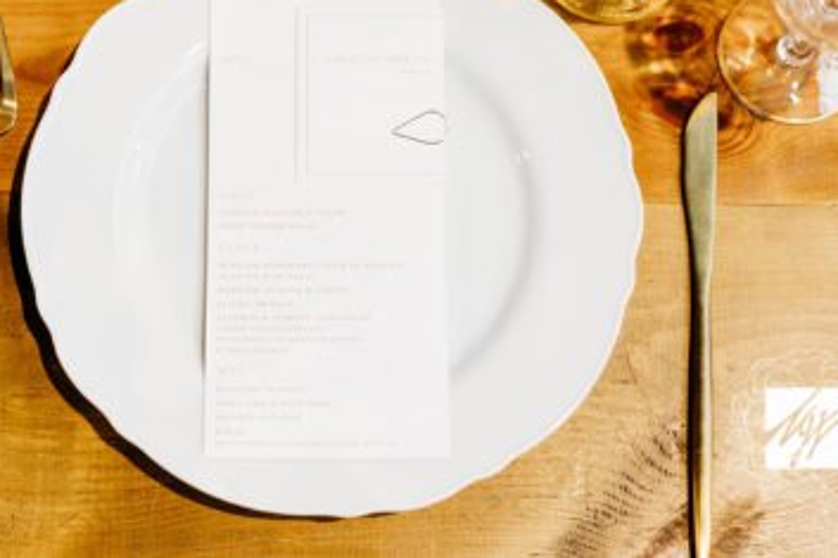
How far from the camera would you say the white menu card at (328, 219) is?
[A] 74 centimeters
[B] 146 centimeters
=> A
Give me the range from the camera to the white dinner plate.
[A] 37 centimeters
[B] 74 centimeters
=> B
